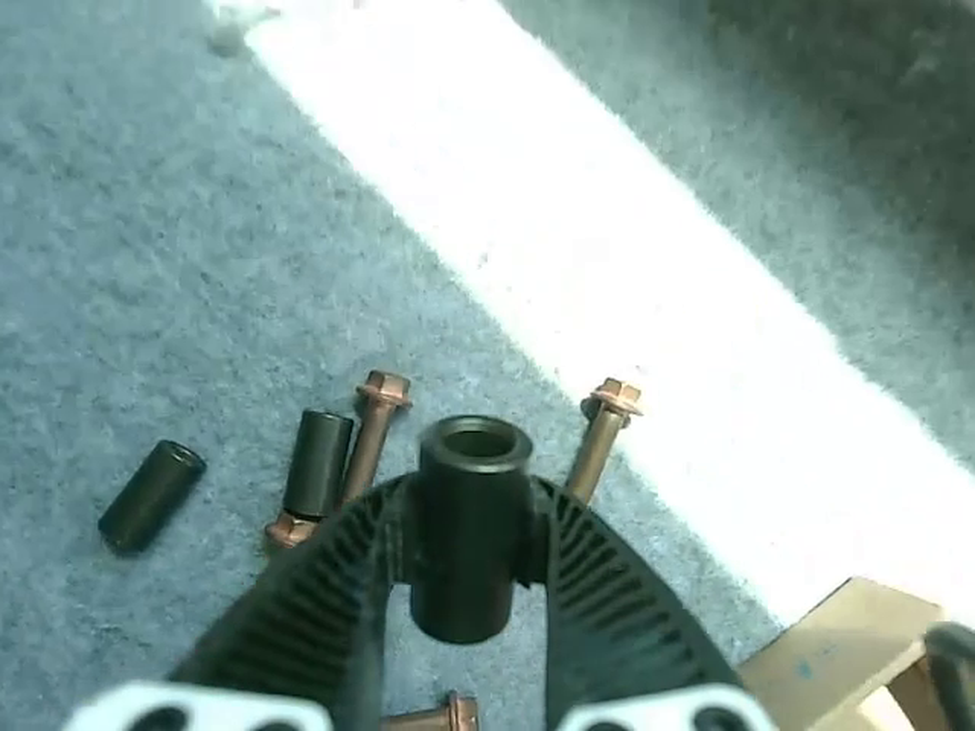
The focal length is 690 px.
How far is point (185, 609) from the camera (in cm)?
24.0
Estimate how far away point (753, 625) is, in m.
0.264
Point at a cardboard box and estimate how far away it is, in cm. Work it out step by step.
Position in the image: (847, 670)
Endpoints: (756, 654), (922, 654)
Size in pixels = 922 - 756 = 166 px
Actual size ≈ 5.9 cm
Depth = focal length * actual size / size in pixels = 690 * 5.9 / 166 = 24.5 cm
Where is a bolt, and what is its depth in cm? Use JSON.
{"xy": [611, 404], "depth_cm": 24.5}
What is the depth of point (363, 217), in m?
0.251
